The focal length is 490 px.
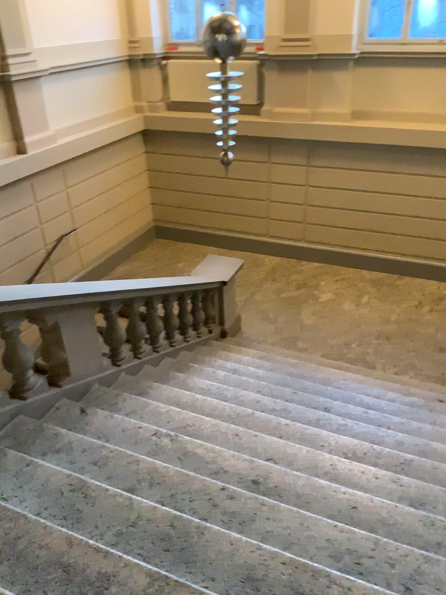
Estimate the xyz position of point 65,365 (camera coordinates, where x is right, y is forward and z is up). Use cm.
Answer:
(-109, 341, -51)

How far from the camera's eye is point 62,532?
6.37 ft

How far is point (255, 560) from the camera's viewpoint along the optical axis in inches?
79.1

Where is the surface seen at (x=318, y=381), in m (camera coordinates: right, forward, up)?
(0.91, 4.65, -0.85)

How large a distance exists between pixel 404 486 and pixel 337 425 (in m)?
0.83

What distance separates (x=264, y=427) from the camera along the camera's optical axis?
3383mm

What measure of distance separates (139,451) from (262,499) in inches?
30.2

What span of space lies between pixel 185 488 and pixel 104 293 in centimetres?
156

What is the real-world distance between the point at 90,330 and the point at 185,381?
3.19 feet

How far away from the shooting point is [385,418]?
387 cm

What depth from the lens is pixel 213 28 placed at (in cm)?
457

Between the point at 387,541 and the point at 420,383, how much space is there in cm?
288

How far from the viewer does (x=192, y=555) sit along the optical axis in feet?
6.61

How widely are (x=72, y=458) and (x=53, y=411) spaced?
1.90 feet

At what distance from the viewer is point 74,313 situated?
11.1 feet

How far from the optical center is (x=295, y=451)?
308 centimetres

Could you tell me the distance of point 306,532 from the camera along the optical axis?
7.40 feet

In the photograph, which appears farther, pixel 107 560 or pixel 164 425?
pixel 164 425

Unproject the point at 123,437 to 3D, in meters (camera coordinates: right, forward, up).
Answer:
(-0.60, 2.96, -0.88)
